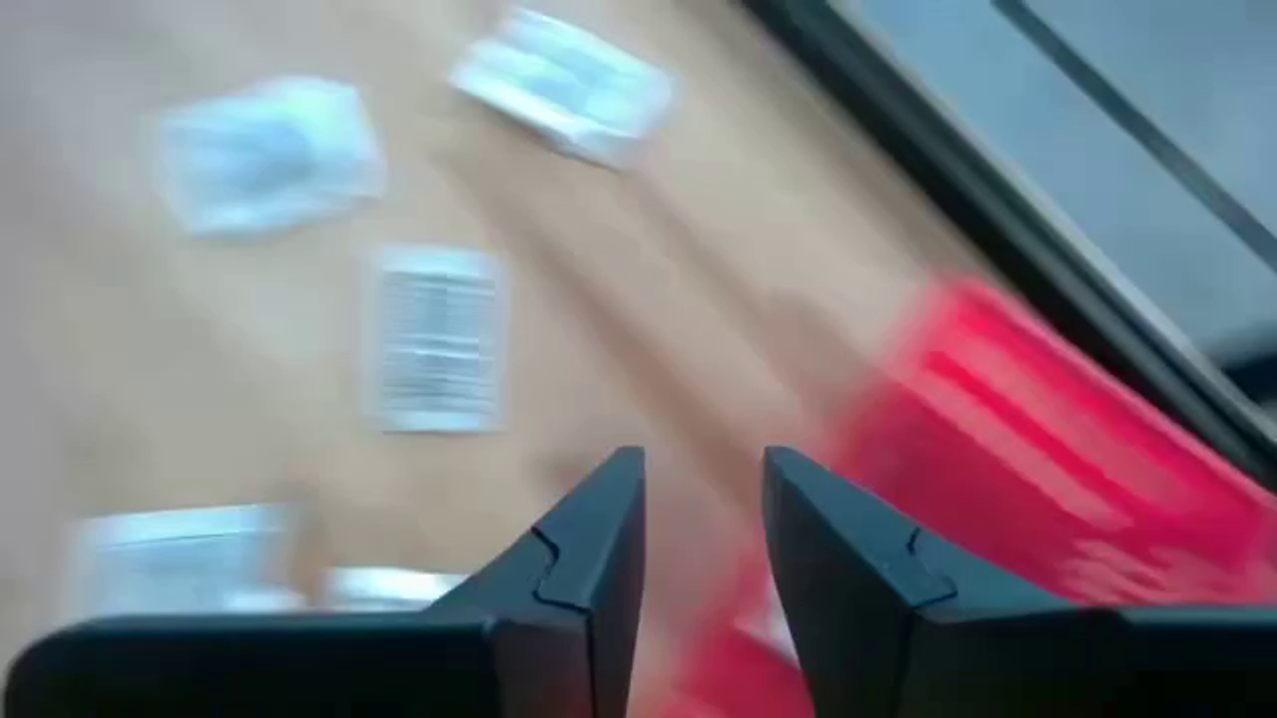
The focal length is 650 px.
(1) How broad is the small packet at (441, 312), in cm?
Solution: 4.1 cm
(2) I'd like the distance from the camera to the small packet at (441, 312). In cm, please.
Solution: 21.5 cm
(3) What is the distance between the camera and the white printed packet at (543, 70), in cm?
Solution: 24.6 cm
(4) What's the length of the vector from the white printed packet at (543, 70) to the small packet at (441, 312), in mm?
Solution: 104 mm
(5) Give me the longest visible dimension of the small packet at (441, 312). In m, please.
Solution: 0.062 m
